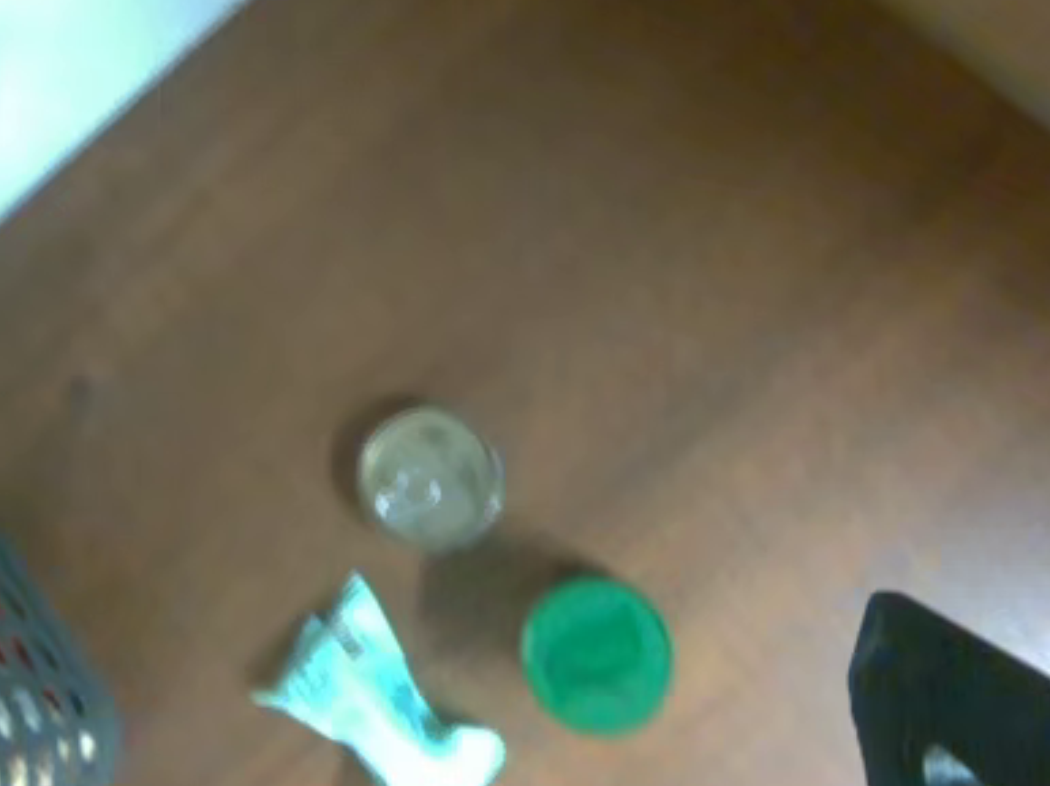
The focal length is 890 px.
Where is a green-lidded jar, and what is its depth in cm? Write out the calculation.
Position in the image: (597, 643)
Edge pixels: (597, 577), (597, 735)
Size in pixels = 735 - 577 = 158 px
True size ~ 6.6 cm
Depth = focal length * true size / size in pixels = 890 * 6.6 / 158 = 37.2 cm
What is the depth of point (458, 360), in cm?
52.1
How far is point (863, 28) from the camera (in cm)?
51.6
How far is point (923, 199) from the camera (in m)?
0.484
